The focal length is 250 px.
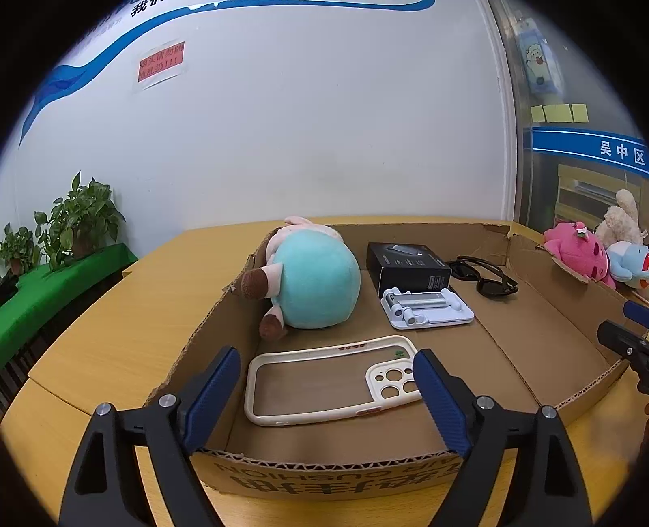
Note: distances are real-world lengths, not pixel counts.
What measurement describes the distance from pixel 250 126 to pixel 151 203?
476 millimetres

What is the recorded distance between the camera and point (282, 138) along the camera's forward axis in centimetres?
70.4

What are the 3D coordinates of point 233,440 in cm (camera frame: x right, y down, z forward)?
(-6.5, 11.4, 14.3)

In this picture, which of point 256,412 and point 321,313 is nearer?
point 256,412

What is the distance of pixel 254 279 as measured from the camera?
0.194 meters

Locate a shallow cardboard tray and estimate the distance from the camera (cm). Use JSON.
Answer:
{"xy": [523, 385], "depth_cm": 16.0}

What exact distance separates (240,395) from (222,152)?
0.789 metres

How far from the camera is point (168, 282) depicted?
0.409 meters

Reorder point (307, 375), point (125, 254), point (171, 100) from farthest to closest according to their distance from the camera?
1. point (125, 254)
2. point (171, 100)
3. point (307, 375)

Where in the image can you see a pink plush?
(579, 253)

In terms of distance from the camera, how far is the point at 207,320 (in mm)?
149

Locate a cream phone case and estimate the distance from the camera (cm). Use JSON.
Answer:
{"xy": [332, 377], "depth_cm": 19.9}

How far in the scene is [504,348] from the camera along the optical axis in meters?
0.208

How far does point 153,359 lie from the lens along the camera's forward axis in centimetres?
22.4

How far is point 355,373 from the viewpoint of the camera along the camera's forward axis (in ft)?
0.662

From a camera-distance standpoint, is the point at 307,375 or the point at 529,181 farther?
the point at 529,181

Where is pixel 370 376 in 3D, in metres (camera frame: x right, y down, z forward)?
(0.038, 0.080, 0.196)

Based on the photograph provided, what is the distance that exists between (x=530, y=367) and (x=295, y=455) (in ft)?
0.750

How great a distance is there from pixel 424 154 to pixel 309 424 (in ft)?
2.845

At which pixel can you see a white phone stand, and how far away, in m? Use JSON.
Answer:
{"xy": [426, 309], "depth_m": 0.261}

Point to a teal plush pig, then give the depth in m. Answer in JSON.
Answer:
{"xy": [320, 279], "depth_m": 0.217}

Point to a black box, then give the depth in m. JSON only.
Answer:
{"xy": [405, 264], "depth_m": 0.302}

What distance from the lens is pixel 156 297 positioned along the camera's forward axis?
0.356 metres
